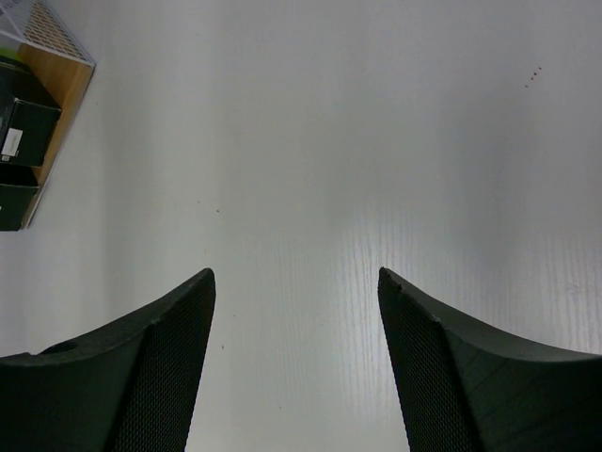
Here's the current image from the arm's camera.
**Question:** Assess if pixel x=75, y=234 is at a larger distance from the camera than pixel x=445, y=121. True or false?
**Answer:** True

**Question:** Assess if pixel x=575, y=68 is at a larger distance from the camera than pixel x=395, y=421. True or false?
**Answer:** False

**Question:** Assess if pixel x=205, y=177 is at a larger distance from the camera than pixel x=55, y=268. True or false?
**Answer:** False

